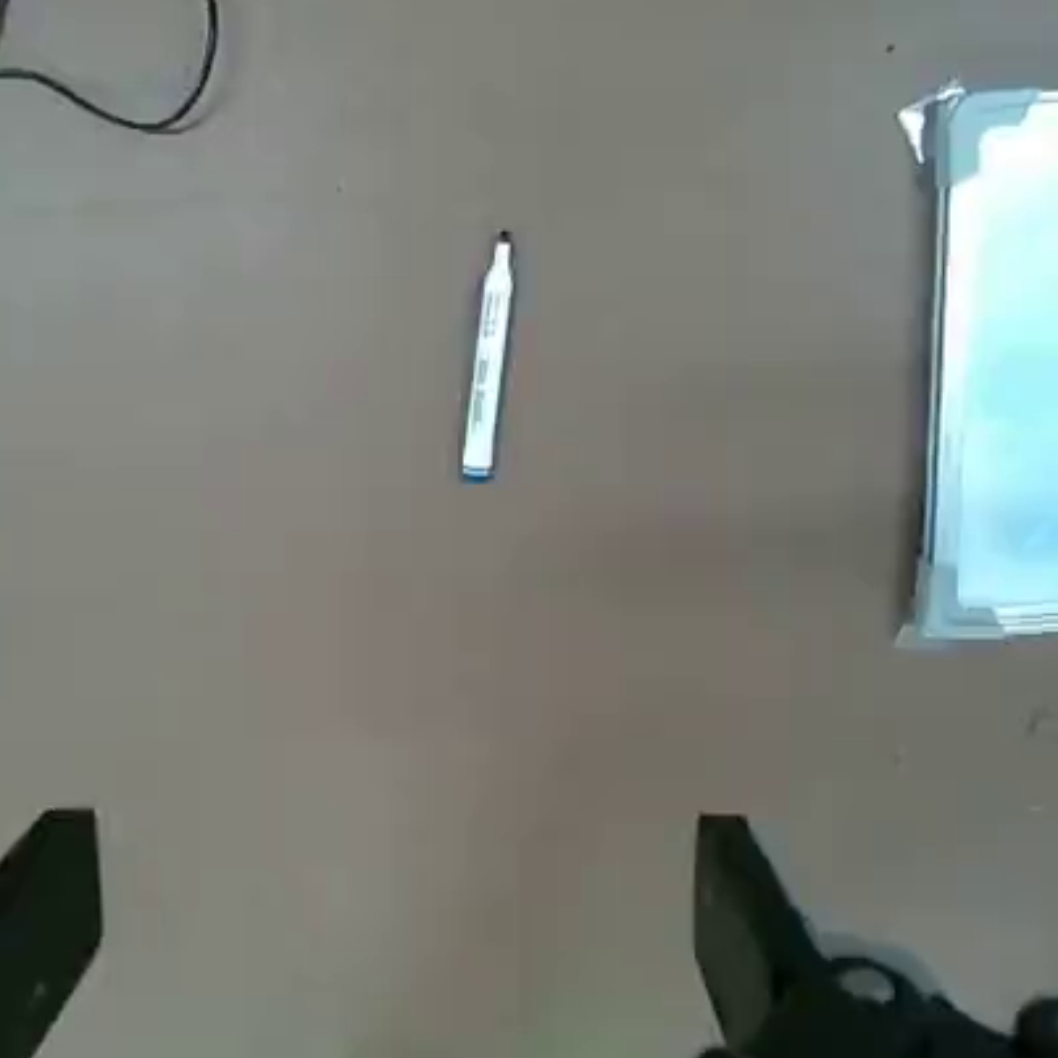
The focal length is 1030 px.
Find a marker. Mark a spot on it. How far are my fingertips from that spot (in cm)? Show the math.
Where the fingertips would meet: at (403, 830), depth: about 15.6 cm
Marker: at (496, 288), depth: about 55.8 cm
Forward = object depth - fingertip depth = 55.8 - 15.6 = 40.2 cm
Right of the fingertips: about 2.9 cm
Down from the fingertips: about -16.6 cm
Straight-line distance = sqrt(forward^2 + right^2 + down^2) = sqrt(40.2^2 + 2.9^2 + (-16.6)^2) = 43.6 cm
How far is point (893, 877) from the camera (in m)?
0.63
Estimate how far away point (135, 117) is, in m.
0.55
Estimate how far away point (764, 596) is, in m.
0.59
